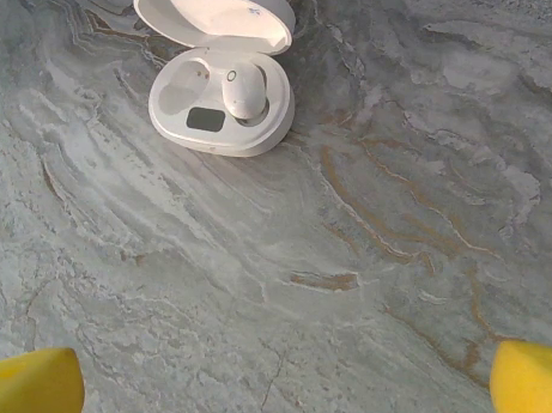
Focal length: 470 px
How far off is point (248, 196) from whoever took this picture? 0.183 m
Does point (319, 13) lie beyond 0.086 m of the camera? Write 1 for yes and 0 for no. 1
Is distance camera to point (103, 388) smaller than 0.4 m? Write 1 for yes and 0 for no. 1
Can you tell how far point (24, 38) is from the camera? 0.244 m
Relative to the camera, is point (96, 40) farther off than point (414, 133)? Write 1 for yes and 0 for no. 1
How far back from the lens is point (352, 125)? 0.176 m
